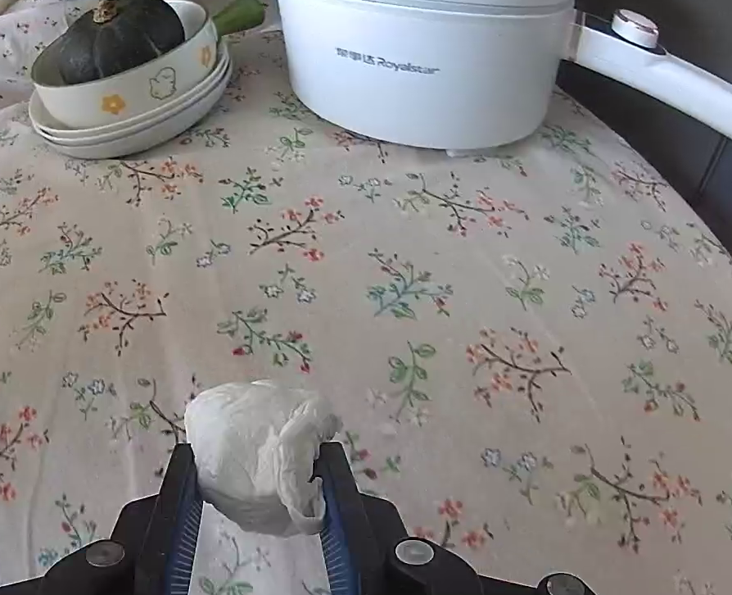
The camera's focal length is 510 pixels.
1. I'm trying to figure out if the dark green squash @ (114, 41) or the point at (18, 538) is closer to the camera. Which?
the point at (18, 538)
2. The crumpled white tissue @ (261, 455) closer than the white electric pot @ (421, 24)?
yes
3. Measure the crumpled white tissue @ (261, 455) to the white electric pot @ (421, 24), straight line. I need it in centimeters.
25.6 cm
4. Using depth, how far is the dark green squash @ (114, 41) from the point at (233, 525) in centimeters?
31.0 cm
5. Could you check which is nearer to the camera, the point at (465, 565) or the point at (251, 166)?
the point at (465, 565)
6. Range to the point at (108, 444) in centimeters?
21.1 cm
